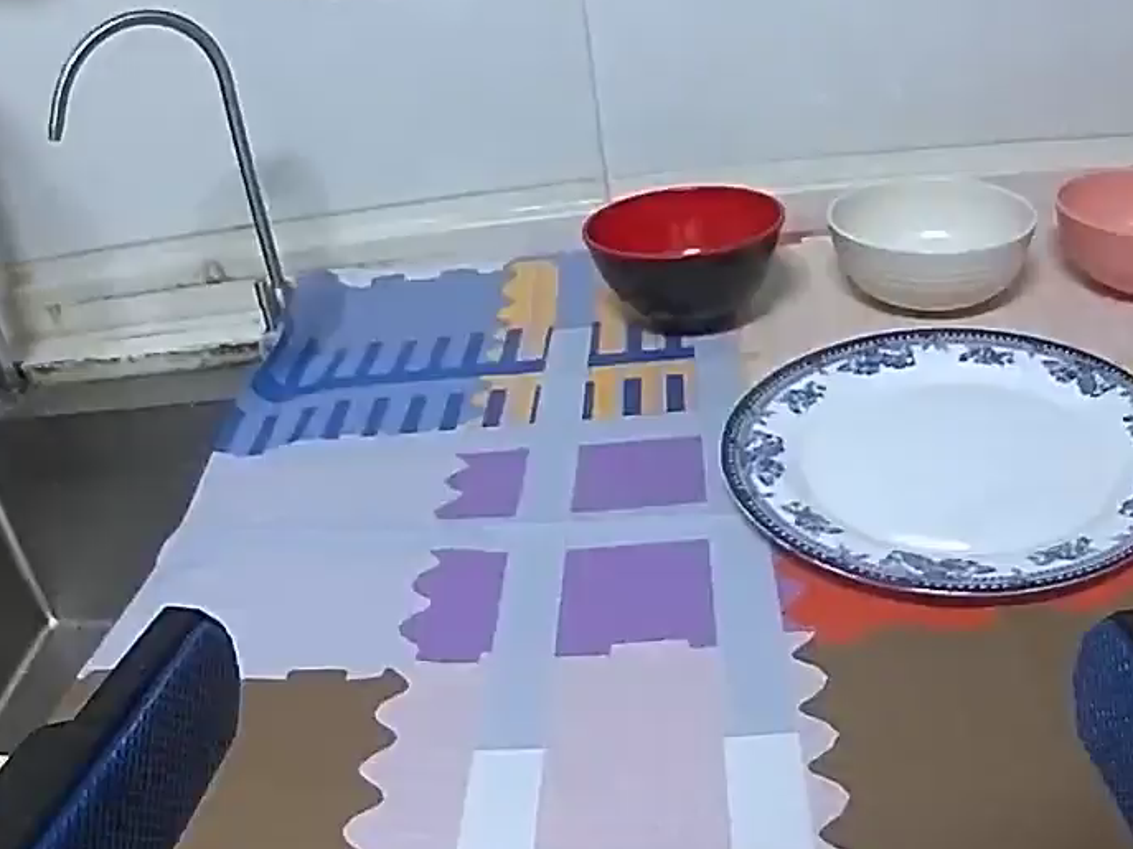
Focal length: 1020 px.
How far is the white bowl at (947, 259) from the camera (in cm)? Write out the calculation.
Physical size ≈ 11.1 cm
Opposite edges: (835, 245), (1029, 245)
Size in the image = 1029 − 835 = 194 px
Depth = focal length × physical size ÷ size in the image = 1020 × 11.1 ÷ 194 = 58.4 cm
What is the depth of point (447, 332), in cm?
63.4
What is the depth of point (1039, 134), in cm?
68.2
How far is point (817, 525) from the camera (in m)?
0.400
